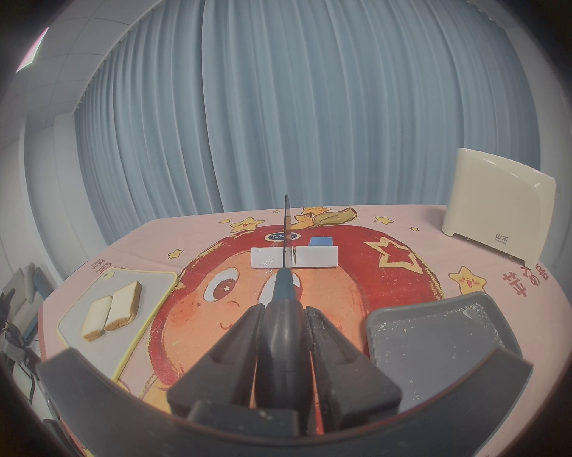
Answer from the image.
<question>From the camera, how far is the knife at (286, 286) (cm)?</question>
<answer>8.2 cm</answer>
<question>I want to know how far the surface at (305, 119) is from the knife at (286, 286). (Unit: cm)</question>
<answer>89.3 cm</answer>
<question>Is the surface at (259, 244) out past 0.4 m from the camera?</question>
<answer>no</answer>
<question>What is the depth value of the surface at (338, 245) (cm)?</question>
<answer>23.9 cm</answer>
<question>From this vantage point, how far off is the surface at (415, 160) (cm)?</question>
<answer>66.8 cm</answer>
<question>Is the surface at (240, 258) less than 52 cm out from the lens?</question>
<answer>yes</answer>
